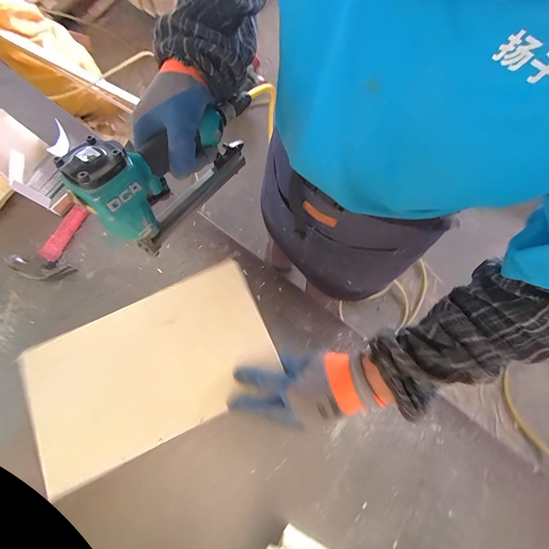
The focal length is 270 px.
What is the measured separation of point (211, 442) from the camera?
0.484 meters

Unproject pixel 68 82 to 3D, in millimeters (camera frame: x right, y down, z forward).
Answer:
(-965, -896, 1272)

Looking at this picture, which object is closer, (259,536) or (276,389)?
(276,389)

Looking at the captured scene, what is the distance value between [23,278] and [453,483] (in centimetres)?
89.9

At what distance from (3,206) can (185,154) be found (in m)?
0.589

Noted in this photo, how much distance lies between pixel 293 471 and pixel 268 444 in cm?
6.0

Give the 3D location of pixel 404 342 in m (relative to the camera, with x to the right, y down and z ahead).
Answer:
(0.154, 0.081, 0.322)

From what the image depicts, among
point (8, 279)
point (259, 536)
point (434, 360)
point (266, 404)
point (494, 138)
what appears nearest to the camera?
point (494, 138)

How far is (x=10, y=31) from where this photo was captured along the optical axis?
1.080 metres

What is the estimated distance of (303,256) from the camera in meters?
0.632

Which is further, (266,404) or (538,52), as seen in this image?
(266,404)

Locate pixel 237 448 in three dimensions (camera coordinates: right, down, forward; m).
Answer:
(-0.066, 0.306, 0.479)

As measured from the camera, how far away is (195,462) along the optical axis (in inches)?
18.80

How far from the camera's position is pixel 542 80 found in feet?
0.551

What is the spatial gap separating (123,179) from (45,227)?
48.7cm

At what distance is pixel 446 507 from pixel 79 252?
2.735ft

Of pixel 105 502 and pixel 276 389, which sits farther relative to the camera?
pixel 105 502

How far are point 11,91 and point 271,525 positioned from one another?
3.880 ft

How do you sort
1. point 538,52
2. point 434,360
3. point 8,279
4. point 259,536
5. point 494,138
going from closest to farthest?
1. point 538,52
2. point 494,138
3. point 434,360
4. point 259,536
5. point 8,279

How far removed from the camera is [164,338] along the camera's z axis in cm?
41.4

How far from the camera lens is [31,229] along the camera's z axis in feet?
1.947

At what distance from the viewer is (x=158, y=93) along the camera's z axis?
0.290 meters

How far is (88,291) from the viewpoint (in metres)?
0.561
